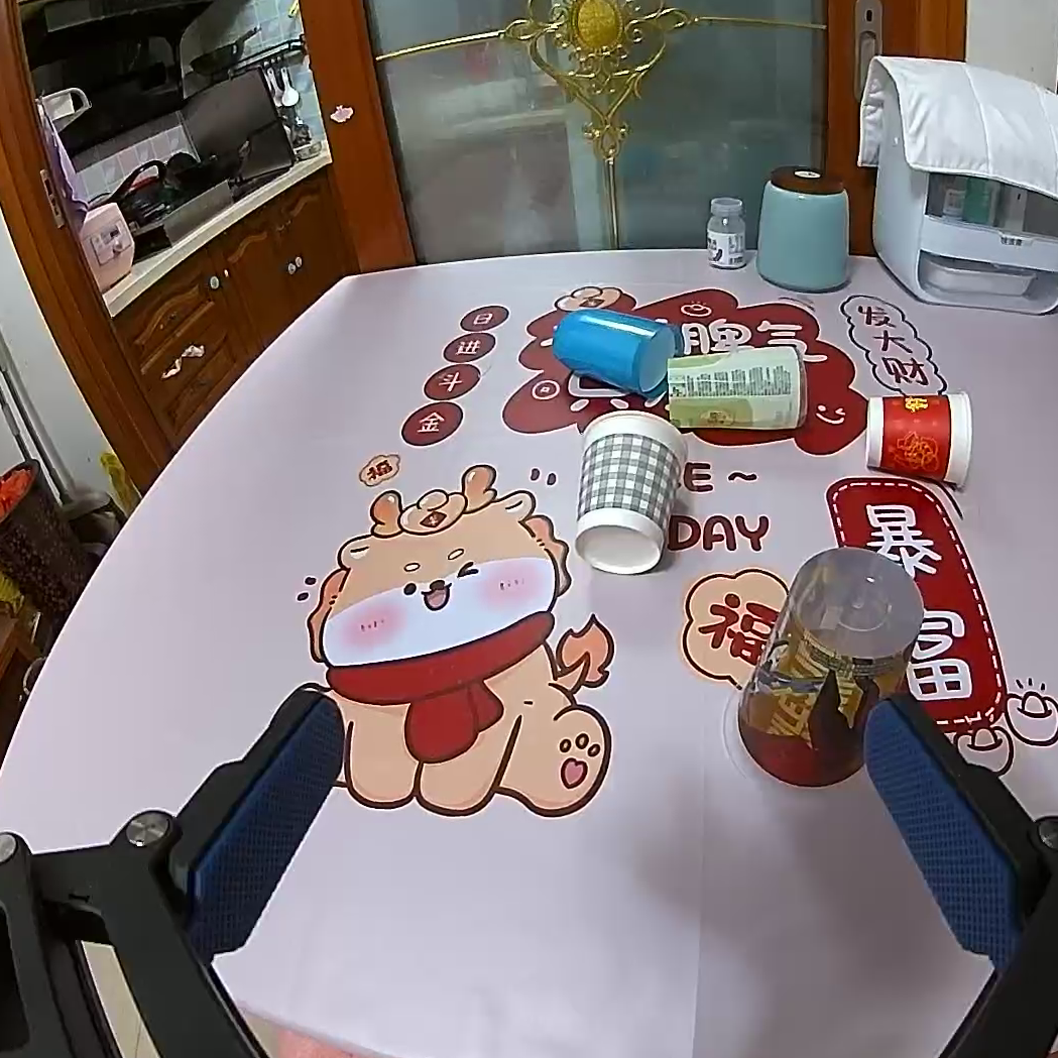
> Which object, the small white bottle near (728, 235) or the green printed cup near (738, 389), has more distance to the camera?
Probably the small white bottle.
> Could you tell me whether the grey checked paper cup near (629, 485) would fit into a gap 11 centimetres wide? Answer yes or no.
yes
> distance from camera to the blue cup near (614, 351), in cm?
I'd say 50.6 centimetres.
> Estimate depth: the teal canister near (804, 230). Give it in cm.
I'd say 62.0 centimetres.
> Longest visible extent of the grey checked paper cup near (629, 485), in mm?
It's 104 millimetres long.
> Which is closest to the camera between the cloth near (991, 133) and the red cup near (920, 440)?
The nearer one is the red cup.
